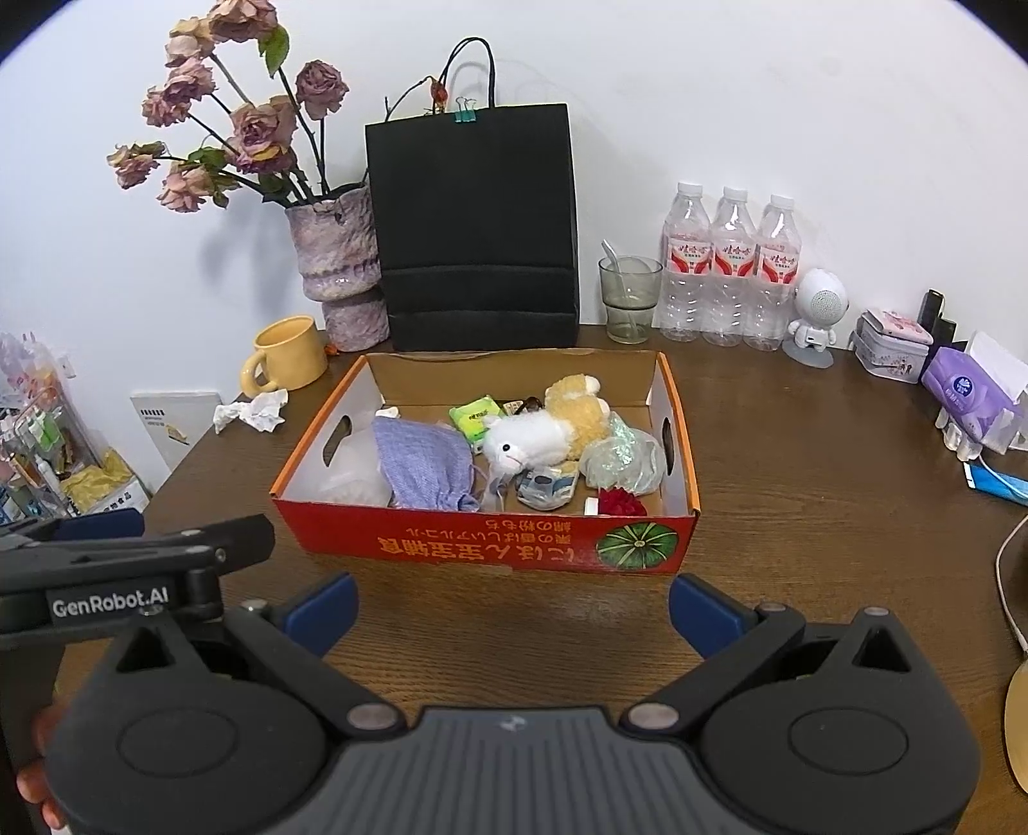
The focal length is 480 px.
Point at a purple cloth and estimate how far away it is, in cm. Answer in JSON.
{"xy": [426, 462], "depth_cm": 40.7}
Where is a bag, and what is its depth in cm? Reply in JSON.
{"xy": [476, 227], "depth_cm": 53.0}
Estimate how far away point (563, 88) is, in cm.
47.8
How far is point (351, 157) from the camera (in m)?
0.580
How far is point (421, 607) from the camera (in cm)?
35.5
